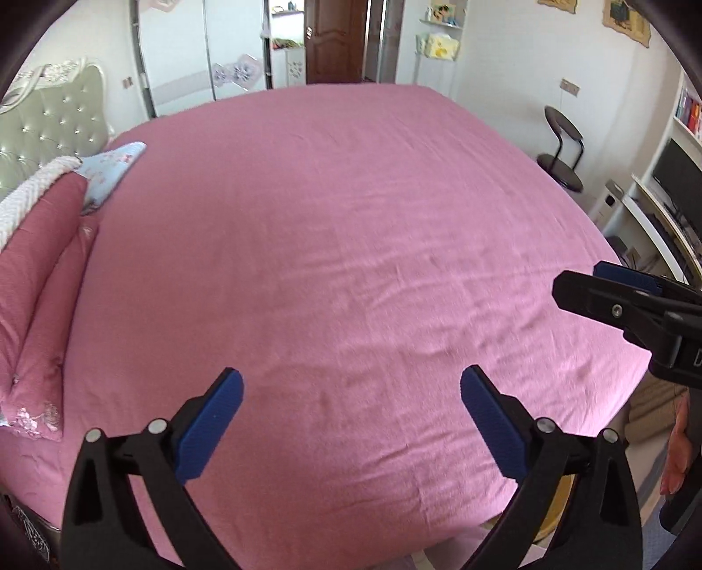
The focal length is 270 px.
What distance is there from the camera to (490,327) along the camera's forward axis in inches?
16.38

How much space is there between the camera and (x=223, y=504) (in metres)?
0.246

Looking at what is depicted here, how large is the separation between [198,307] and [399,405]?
37.2 cm

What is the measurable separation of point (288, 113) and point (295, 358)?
3.320 feet

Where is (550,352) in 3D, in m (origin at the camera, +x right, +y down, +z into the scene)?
(0.363, 0.105, 0.384)

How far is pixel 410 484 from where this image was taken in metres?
0.277

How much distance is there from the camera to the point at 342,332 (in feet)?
1.336

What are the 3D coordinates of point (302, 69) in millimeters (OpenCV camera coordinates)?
(-502, -2304, 2000)

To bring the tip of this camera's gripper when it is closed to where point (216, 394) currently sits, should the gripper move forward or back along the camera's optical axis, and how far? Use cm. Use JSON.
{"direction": "back", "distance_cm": 4.2}

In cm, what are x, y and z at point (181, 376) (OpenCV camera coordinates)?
(-27.0, 13.0, 35.3)

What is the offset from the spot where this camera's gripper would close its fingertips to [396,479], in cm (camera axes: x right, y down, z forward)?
(5.7, 20.1, 15.2)

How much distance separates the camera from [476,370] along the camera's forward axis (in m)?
0.101

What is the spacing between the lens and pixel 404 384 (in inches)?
14.24

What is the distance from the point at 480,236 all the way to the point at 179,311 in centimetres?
62.8

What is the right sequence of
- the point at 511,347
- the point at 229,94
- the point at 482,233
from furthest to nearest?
the point at 229,94 > the point at 482,233 > the point at 511,347

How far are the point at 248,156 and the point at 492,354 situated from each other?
0.812 meters

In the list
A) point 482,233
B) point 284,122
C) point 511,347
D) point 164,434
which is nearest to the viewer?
point 164,434

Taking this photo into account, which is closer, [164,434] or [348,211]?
[164,434]

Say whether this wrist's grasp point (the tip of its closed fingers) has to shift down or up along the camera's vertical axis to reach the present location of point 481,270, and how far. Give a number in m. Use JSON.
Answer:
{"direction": "up", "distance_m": 0.081}

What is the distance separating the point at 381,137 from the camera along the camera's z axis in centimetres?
78.4

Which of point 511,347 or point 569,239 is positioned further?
point 569,239

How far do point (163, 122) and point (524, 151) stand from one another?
262.7 centimetres

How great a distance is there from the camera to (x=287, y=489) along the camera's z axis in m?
0.271

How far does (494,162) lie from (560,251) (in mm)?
417

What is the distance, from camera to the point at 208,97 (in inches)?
66.64

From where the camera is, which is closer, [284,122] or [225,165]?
[225,165]

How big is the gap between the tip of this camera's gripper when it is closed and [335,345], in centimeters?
27.0
